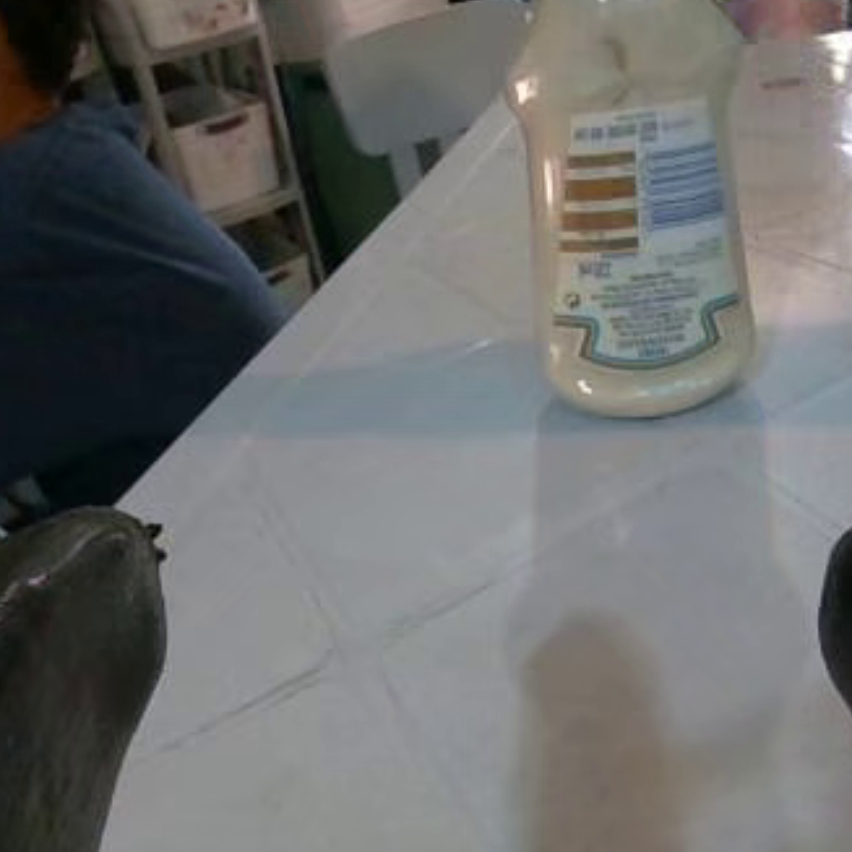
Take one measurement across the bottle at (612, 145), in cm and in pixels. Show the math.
Actual span ≈ 4.8 cm
Edges: (530, 150), (725, 140)
Span in pixels = √((725 - 530)² + (150 - 140)²) = 195 px
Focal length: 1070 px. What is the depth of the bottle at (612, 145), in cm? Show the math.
Depth = focal length · actual span / span in pixels = 1070 · 4.8 / 195 = 26.3 cm
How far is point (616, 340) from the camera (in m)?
0.28
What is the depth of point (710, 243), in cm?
27.3
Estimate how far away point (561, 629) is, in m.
0.23
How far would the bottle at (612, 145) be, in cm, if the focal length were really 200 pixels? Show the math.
Depth = focal length · actual span / span in pixels = 200 · 4.8 / 195 = 4.9 cm
